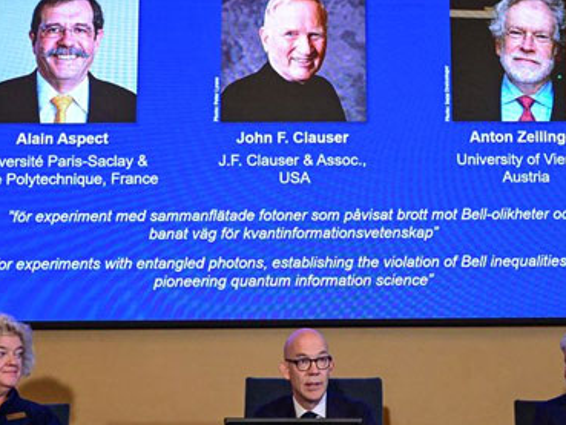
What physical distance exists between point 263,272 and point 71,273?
2.65 feet

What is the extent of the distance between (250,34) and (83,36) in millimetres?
731

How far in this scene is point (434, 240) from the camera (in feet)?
16.9

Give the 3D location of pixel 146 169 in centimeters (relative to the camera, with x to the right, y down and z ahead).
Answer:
(-58, -18, 523)

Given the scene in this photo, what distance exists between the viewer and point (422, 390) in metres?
5.21

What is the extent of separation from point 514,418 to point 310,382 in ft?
3.41

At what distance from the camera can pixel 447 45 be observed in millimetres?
5344

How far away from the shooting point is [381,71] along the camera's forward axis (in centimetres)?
531

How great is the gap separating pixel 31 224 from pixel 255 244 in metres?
0.95

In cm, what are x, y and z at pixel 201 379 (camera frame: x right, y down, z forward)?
(-35, 72, 521)

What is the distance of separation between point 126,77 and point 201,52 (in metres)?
0.34

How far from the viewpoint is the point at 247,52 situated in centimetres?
533

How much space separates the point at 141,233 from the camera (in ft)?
17.0

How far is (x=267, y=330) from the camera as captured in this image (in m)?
5.22

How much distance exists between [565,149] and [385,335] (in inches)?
43.7

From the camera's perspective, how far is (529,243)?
5153 mm

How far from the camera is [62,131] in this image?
526 cm

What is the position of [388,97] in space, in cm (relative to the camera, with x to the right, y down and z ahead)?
(46, -50, 529)
